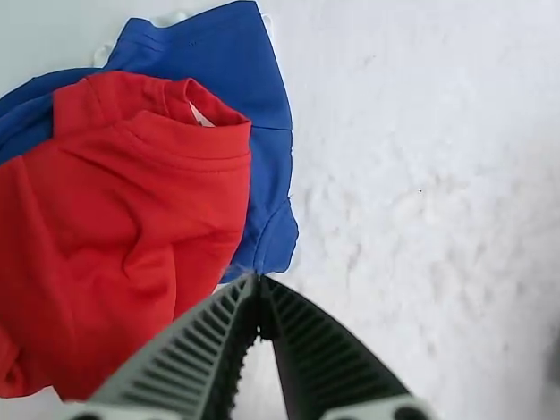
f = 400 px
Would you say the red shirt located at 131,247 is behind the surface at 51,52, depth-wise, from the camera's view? no
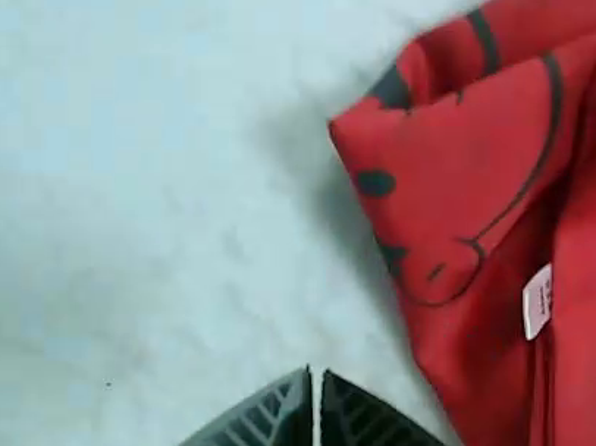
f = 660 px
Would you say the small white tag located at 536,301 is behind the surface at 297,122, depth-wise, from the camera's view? no
